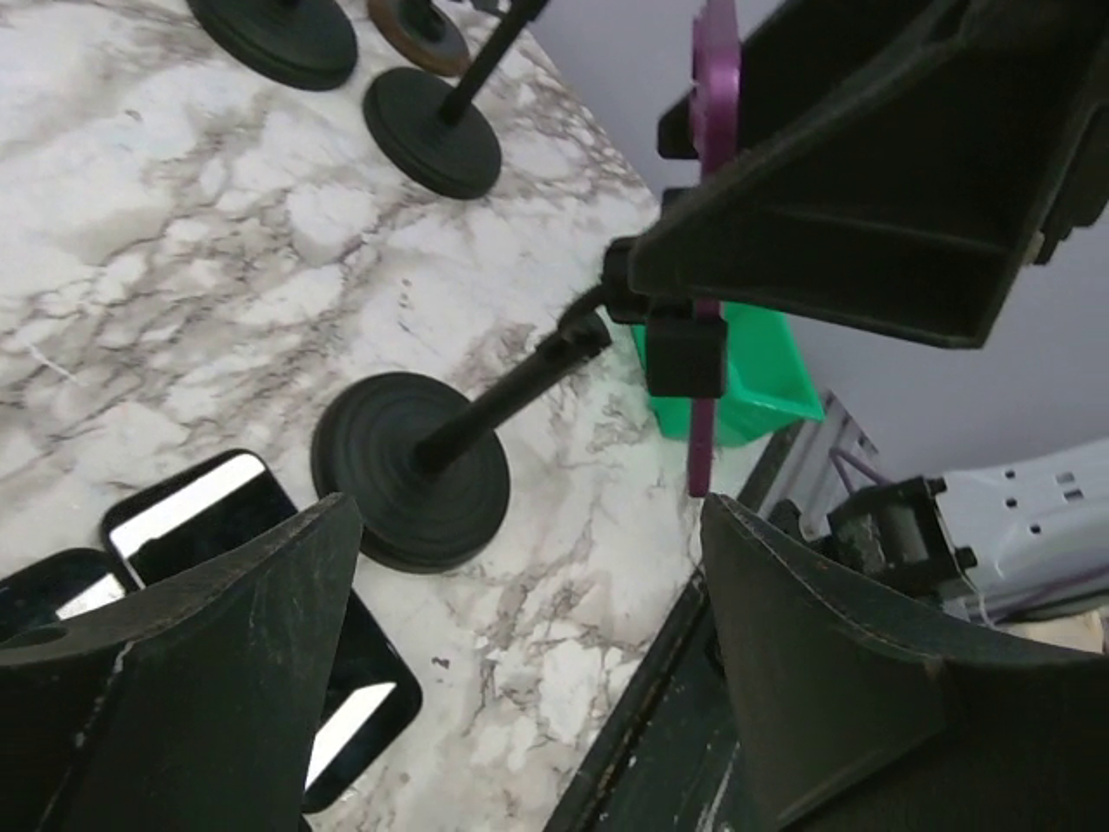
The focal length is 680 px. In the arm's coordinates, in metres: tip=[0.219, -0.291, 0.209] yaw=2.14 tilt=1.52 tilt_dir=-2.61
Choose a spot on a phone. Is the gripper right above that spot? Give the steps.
Phone: pixel (210, 510)
Going straight down, the gripper lands at: (255, 697)
Offset right in the picture ≈ -0.039 m
Offset up in the picture ≈ 0.067 m
Picture right, in the arm's axes = (cos(yaw), sin(yaw)) = (cos(2.14), sin(2.14)) = (-0.539, 0.842)
Picture up, in the arm's axes = (-sin(yaw), cos(yaw)) = (-0.842, -0.539)
Move = offset right × picture right + offset up × picture up = -0.039 × (-0.539, 0.842) + 0.067 × (-0.842, -0.539) = (-0.035, -0.069) m
Goal = tip + move = (0.219, -0.291) + (-0.035, -0.069) = (0.184, -0.360) m
Distance to move = √((-0.035)² + (-0.069)²) = 0.077 m
Lined up (within 0.02 m)? 0.077 ≥ 0.02, so no
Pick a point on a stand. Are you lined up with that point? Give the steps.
Stand: pixel (295, 42)
Going straight down, the gripper lands at: (255, 697)
Offset right in the picture ≈ -0.086 m (measured in the arm's xy plane; from this camera angle, the point appears right of the landing spot)
Offset up in the picture ≈ 0.387 m
Picture right, in the arm's axes = (cos(yaw), sin(yaw)) = (cos(2.14), sin(2.14)) = (-0.539, 0.842)
Picture up, in the arm's axes = (-sin(yaw), cos(yaw)) = (-0.842, -0.539)
Move = offset right × picture right + offset up × picture up = -0.086 × (-0.539, 0.842) + 0.387 × (-0.842, -0.539) = (-0.279, -0.281) m
Goal = tip + move = (0.219, -0.291) + (-0.279, -0.281) = (-0.060, -0.572) m
Distance to move = √((-0.279)² + (-0.281)²) = 0.396 m
Lined up (within 0.02 m)? 0.396 ≥ 0.02, so no
